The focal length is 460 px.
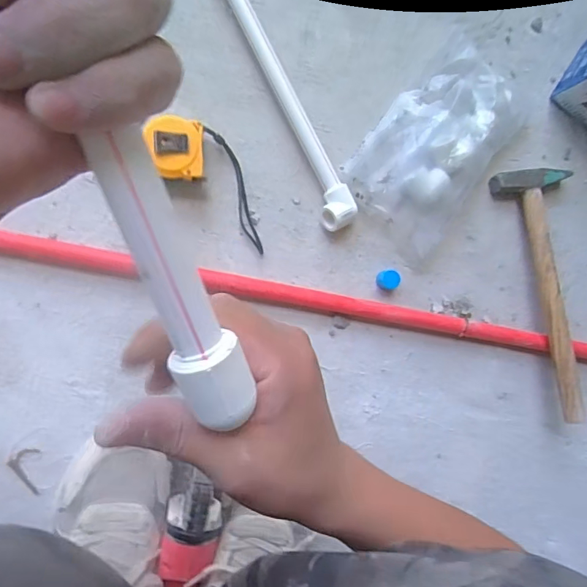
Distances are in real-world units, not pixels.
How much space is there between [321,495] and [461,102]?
46.8cm

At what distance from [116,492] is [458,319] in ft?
1.36

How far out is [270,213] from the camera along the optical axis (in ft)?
1.74

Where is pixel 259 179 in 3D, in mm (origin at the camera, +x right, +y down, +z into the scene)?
(-39, -131, 526)

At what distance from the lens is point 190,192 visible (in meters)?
0.50

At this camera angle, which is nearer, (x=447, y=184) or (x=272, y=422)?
(x=272, y=422)

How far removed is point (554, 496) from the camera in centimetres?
59.0

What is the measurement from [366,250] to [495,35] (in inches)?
12.57

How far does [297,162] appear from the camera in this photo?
1.757ft

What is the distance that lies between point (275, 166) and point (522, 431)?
452 mm

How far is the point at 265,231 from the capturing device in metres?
0.53

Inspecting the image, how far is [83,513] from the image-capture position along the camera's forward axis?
0.43 m

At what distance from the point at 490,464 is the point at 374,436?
0.527ft

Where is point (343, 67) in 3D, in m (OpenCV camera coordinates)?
(0.059, -0.269, 0.547)

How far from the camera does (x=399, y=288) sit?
1.855 feet

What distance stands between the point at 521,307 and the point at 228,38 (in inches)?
18.93

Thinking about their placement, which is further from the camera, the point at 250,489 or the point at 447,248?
the point at 447,248

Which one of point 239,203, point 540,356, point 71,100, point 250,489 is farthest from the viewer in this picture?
point 540,356

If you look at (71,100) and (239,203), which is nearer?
(71,100)

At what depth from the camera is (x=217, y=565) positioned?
1.428 feet

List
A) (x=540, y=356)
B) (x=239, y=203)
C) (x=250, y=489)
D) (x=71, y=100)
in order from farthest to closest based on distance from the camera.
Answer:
(x=540, y=356) > (x=239, y=203) > (x=250, y=489) > (x=71, y=100)

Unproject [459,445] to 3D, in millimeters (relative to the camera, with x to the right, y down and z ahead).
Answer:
(206, 189, 570)

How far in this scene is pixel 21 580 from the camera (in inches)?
4.83
